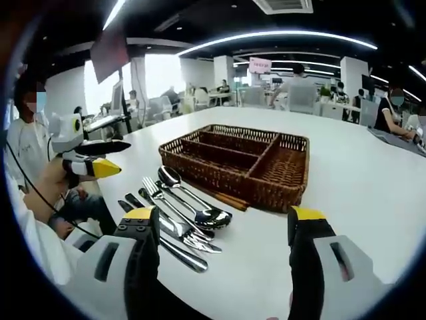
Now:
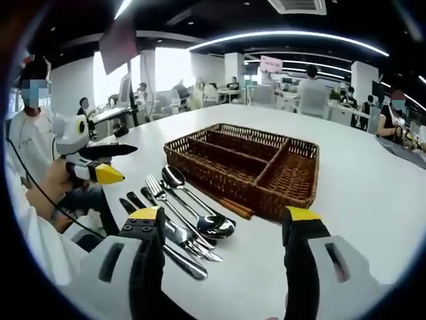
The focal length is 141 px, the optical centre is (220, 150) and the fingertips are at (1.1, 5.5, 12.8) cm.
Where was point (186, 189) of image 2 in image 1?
[182, 187]
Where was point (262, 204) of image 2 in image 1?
[256, 196]
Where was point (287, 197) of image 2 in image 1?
[279, 185]
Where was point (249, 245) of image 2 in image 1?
[247, 234]
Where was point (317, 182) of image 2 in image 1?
[308, 170]
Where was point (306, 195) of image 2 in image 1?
[299, 184]
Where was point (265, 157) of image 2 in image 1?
[257, 152]
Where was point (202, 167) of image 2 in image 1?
[196, 165]
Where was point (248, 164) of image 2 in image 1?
[241, 160]
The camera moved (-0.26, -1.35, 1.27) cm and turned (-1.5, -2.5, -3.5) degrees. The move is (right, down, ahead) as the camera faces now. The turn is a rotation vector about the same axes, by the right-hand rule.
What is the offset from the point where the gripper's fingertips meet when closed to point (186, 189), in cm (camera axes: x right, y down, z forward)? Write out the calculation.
In image 1: (182, 187)
Lens distortion: small
With the camera's turn undone = (182, 187) rotated by (1.5, 2.5, 3.5) degrees = (187, 181)
Disparity in y = 181 − 189 = -8 px, too small to triangulate
Depth by eye ≈ 26.5 cm
Right of the camera ≈ -6.7 cm
Down from the camera ≈ 7.8 cm
From the fingertips = (right, down, depth) − fingertips = (-6.7, 7.8, 26.5) − (1.1, 5.5, 12.8) = (-7.8, 2.3, 13.7) cm
Would the fingertips close on that exact spot? no
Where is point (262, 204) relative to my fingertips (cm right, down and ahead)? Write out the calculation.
In image 1: (256, 196)
Lens distortion: too large to triangulate
Depth by eye ≈ 20.1 cm
Right of the camera ≈ 6.5 cm
Down from the camera ≈ 8.4 cm
From the fingertips = (right, down, depth) − fingertips = (6.5, 8.4, 20.1) − (1.1, 5.5, 12.8) = (5.4, 2.9, 7.3) cm
Would the fingertips close on that exact spot? no
